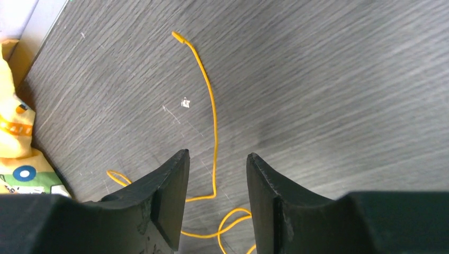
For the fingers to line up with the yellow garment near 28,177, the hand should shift 8 in to the left.
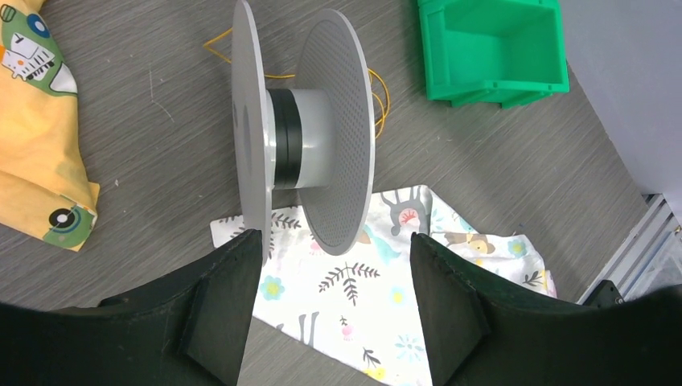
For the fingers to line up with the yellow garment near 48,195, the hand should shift 10 in to the left.
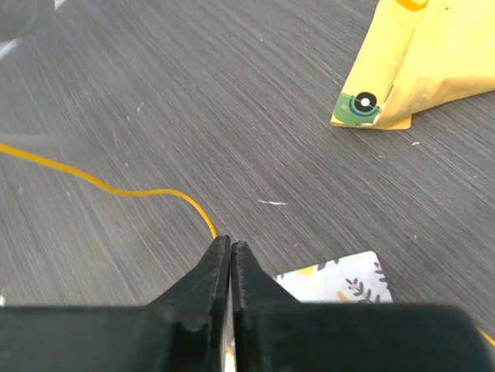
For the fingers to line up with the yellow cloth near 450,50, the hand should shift 7 in to the right.
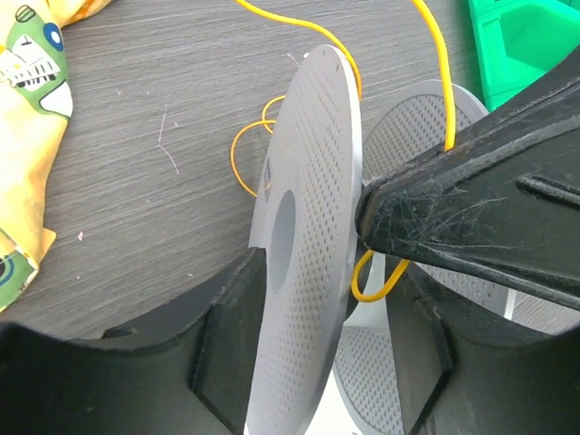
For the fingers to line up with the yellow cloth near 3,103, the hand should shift 8 in to the left.
